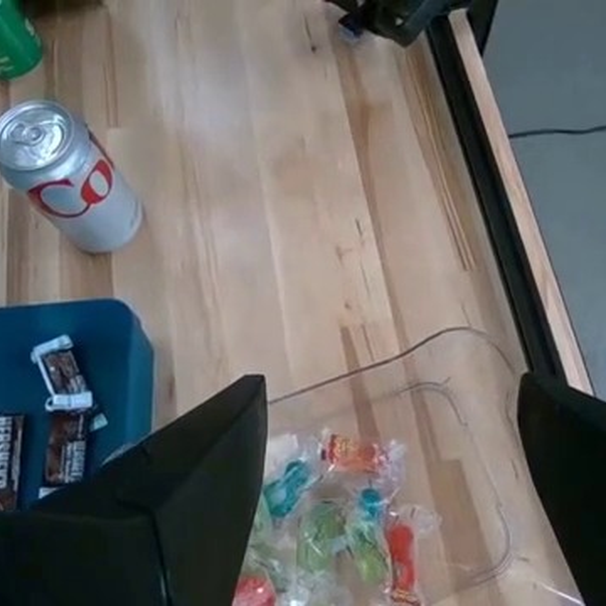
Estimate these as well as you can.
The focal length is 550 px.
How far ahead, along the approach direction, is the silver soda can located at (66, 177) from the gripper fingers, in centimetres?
27.3
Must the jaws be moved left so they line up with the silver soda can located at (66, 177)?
Yes
